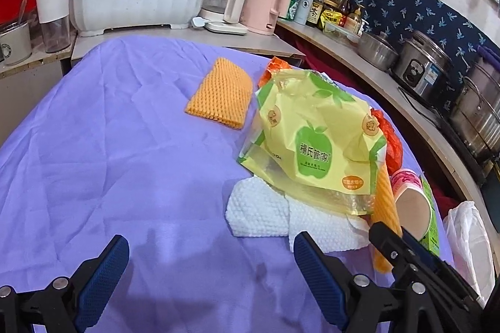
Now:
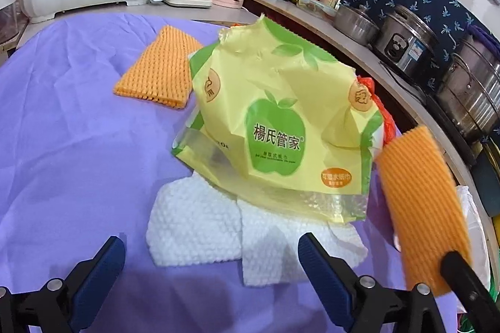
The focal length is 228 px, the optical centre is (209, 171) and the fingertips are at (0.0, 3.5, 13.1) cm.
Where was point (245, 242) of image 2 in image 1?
[291, 223]
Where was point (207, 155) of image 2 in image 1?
[264, 163]
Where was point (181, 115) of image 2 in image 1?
[240, 134]
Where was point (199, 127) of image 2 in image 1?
[260, 143]
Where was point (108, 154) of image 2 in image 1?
[190, 158]
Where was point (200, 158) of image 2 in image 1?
[259, 165]
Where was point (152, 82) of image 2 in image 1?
[217, 106]
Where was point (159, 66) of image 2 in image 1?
[221, 93]
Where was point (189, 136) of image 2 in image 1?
[252, 150]
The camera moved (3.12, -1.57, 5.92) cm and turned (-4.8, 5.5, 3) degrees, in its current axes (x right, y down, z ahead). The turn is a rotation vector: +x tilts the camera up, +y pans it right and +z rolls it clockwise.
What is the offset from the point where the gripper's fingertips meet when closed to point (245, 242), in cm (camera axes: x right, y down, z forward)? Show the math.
In image 1: (291, 223)
Lens distortion: small
Corrected for the turn = (291, 223) rotated by (4.8, -5.5, -3) degrees = (268, 198)
Parallax in y = 198 - 242 = -44 px
Pixels from centre = 198 - 171 = 27 px
Depth = (focal length × move down - pixels from centre × move ahead) / parallax = (228 × (-1.57) - 27 × 5.92) / (-44) = (-357.96 - 159.84) / (-44) = -517.8 / (-44) = 11.8 cm
Right of the camera = (x - centre x) × depth / focal length = (245 - 209) × 11.8 / 228 = 1.9 cm
Down from the camera = (y - centre y) × depth / focal length = (242 - 171) × 11.8 / 228 = 3.7 cm
Offset = (right, down, depth) - fingertips = (1.9, 3.7, 11.8) - (0.0, 3.5, 13.1) = (1.9, 0.2, -1.3) cm
Would the fingertips close on that exact spot? yes
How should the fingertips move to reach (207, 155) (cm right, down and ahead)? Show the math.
In image 1: (264, 163)
Lens distortion: small
Corrected for the turn = (264, 163) rotated by (4.8, -5.5, -3) degrees = (241, 142)
Parallax in x = 241 - 207 = 34 px
Pixels from centre = 241 - 209 = 32 px
Depth = (focal length × move right - pixels from centre × move ahead) / parallax = (228 × 3.12 - 32 × 5.92) / 34 = (711.36 - 189.44) / 34 = 521.92 / 34 = 15.4 cm
Right of the camera = (x - centre x) × depth / focal length = (207 - 209) × 15.4 / 228 = -0.1 cm
Down from the camera = (y - centre y) × depth / focal length = (155 - 171) × 15.4 / 228 = -1.1 cm
Offset = (right, down, depth) - fingertips = (-0.1, -1.1, 15.4) - (0.0, 3.5, 13.1) = (-0.1, -4.6, 2.3) cm
Would the fingertips close on that exact spot? no
